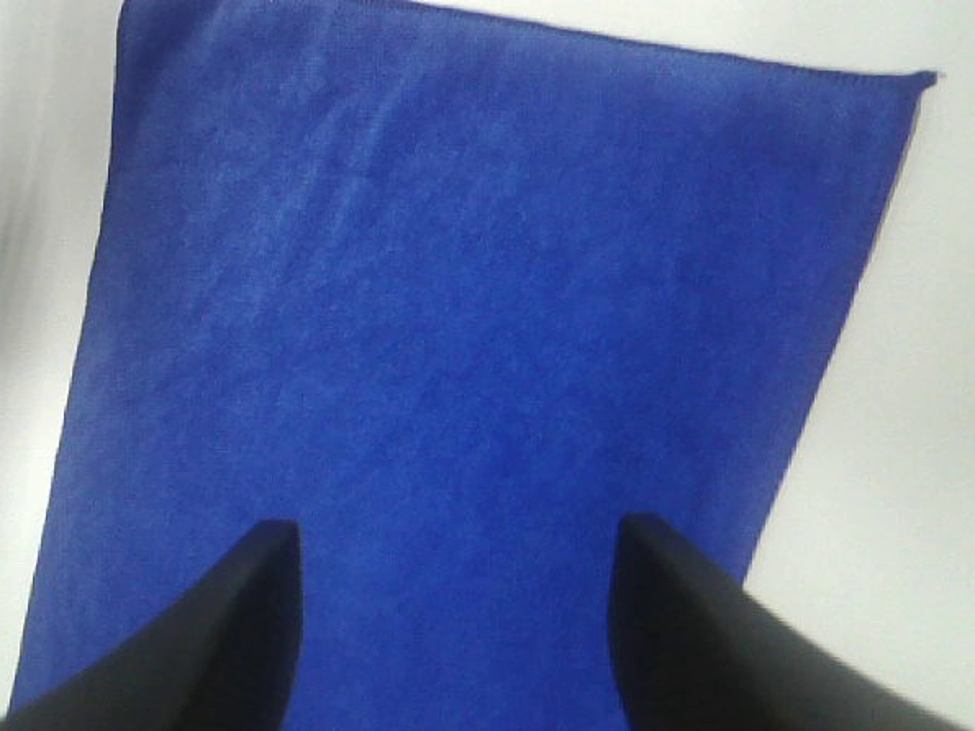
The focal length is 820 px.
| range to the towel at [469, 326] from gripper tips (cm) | 21.0 |
